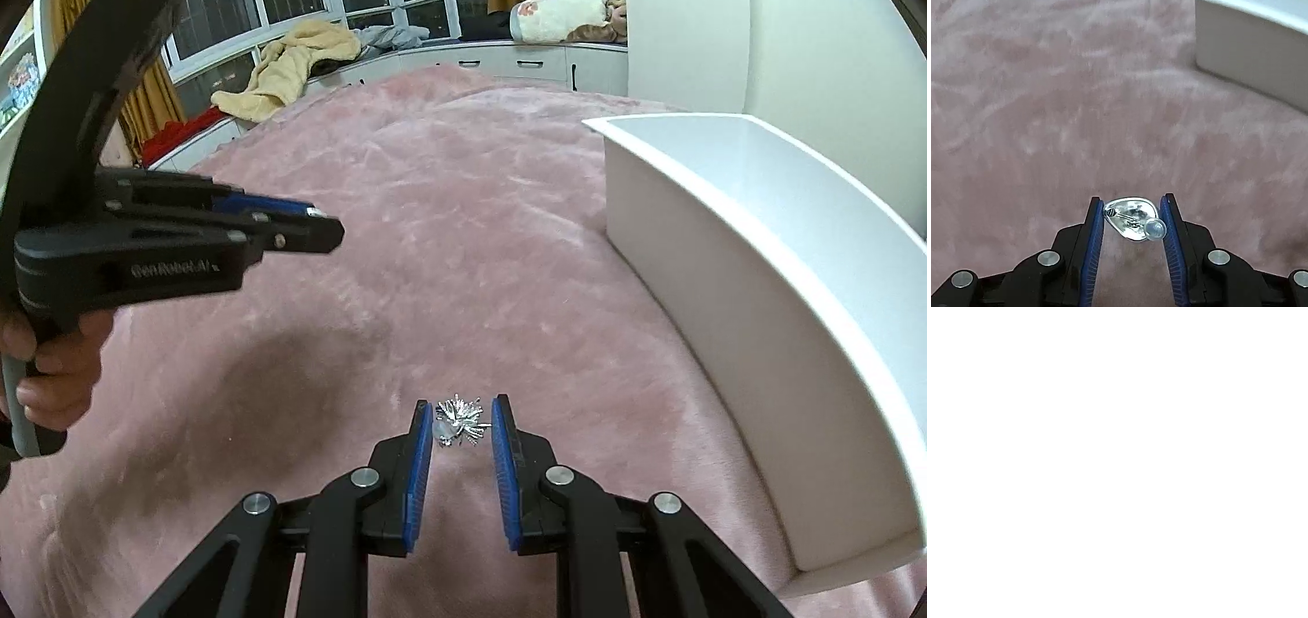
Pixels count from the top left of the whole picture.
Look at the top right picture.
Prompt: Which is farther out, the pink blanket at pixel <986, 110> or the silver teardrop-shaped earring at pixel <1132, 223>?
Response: The pink blanket

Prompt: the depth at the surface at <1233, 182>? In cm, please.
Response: 21.2 centimetres

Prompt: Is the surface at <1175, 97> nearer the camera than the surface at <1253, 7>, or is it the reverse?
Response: The surface at <1253, 7>

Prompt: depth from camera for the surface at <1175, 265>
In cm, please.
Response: 8.3 centimetres

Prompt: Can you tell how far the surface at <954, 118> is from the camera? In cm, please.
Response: 26.5 centimetres

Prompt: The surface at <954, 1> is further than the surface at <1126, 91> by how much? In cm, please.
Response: 15.6 centimetres

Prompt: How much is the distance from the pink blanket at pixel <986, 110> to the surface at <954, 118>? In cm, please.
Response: 3.9 centimetres

